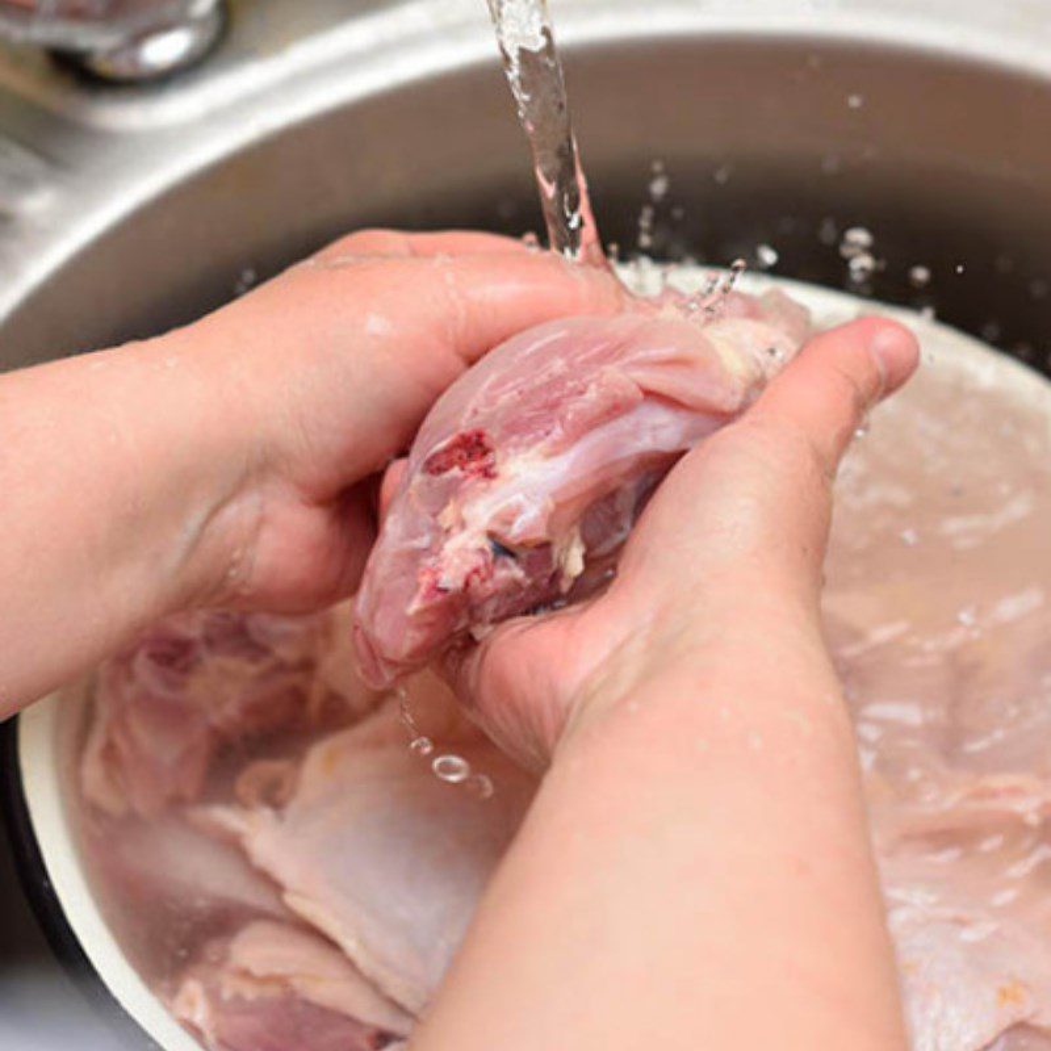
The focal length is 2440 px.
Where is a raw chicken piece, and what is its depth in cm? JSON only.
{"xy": [553, 465], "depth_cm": 55.4}
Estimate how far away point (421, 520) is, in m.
0.563
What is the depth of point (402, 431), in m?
0.622
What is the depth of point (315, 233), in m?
0.796
